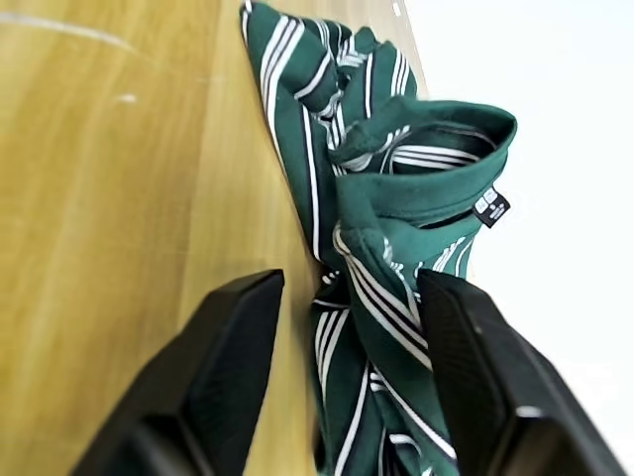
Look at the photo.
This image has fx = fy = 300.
Prompt: Check: the spot at pixel (147, 27) nearer than 2.5 inches to camera? Reply YES or NO.
Response: NO

Prompt: Check: the spot at pixel (146, 122) nearer than 1.7 inches to camera? Reply YES or NO.
Response: NO

Prompt: Check: the spot at pixel (84, 271) nearer than 4 inches to camera? Reply YES or NO.
Response: YES

Prompt: Check: the spot at pixel (29, 348) nearer than 5.5 inches to camera? Reply YES or NO.
Response: YES

Prompt: Check: the spot at pixel (302, 261) nearer than 10 inches to camera? Reply YES or NO.
Response: YES

Prompt: Check: the spot at pixel (16, 329) nearer than 2 inches to camera? Reply YES or NO.
Response: NO

Prompt: Report the depth value at the spot at pixel (234, 216). Round it.
Response: 5 inches

